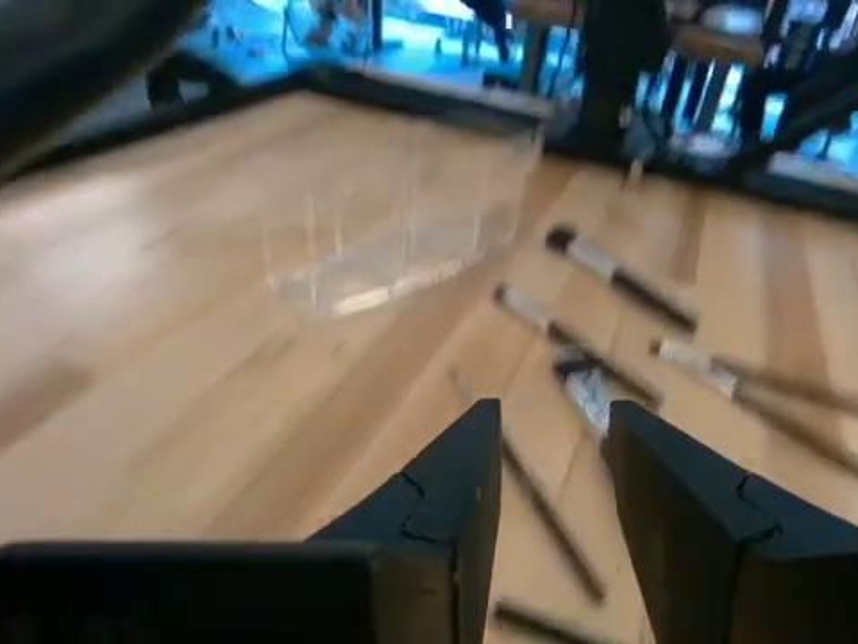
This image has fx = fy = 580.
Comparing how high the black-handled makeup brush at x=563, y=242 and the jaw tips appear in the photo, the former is higher.
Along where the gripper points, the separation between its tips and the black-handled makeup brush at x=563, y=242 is 14.1 in.
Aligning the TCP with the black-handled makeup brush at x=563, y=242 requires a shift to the right.
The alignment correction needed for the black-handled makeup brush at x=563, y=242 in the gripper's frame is 1.3 in to the right and 1.5 in down.
